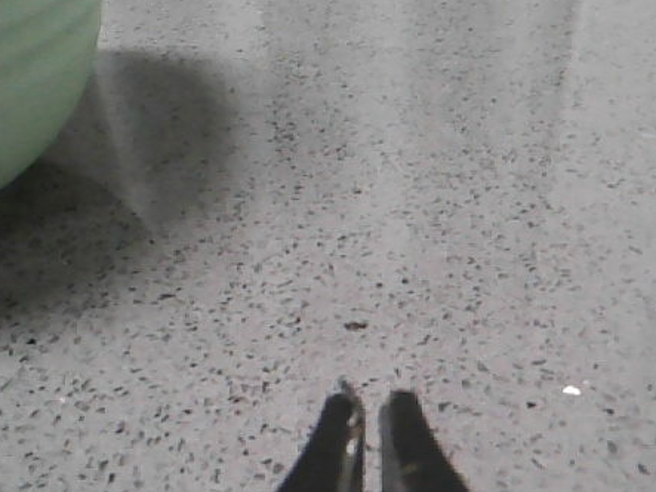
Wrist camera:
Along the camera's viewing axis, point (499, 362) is 18 centimetres out.
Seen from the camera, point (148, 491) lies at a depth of 16 centimetres.
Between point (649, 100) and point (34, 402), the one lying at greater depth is point (649, 100).
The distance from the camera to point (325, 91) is 31 centimetres.
